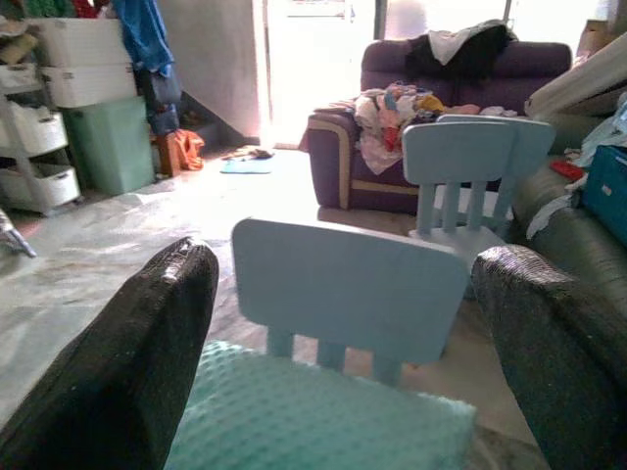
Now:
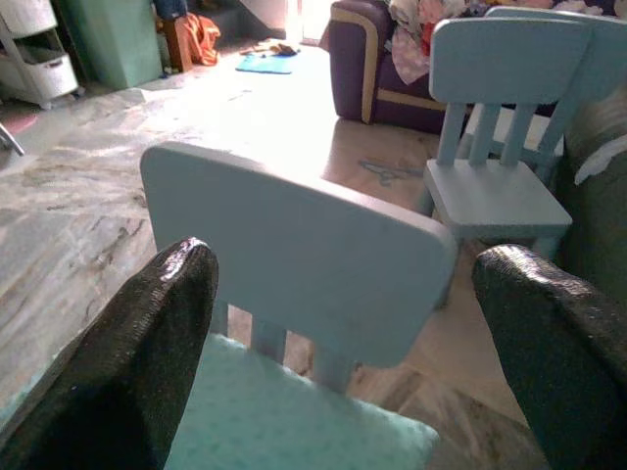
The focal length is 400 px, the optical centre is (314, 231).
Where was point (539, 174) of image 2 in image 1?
[499, 234]
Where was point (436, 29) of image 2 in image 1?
[405, 132]
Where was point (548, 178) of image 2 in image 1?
[506, 237]
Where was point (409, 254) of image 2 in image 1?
[438, 268]
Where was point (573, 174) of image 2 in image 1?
[524, 232]
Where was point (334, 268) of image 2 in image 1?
[386, 287]
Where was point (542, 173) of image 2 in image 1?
[501, 233]
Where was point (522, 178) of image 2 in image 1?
[487, 238]
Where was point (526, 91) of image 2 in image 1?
[477, 172]
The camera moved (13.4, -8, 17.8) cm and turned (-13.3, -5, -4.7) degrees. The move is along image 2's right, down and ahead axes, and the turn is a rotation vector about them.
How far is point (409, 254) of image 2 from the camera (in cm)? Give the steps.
In image 1: (438, 268)
Lens distortion: small
Corrected for the turn = (438, 268) rotated by (13.3, 5, 4.7) degrees = (478, 186)
Parallax in x = 478 − 409 = 69 px
Pixels from centre = 478 − 314 = 164 px
Depth = (focal length × move right − pixels from centre × move ahead) / parallax = (400 × 13.4 − 164 × 17.8) / 69 = (5360 − 2919.2) / 69 = 2440.8 / 69 = 35.4 cm
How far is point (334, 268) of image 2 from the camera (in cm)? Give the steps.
In image 1: (386, 287)
Lens distortion: small
Corrected for the turn = (386, 287) rotated by (13.3, 5, 4.7) degrees = (421, 201)
Parallax in x = 421 − 334 = 87 px
Pixels from centre = 421 − 314 = 107 px
Depth = (focal length × move right − pixels from centre × move ahead) / parallax = (400 × 13.4 − 107 × 17.8) / 87 = (5360 − 1904.6) / 87 = 3455.4 / 87 = 39.7 cm
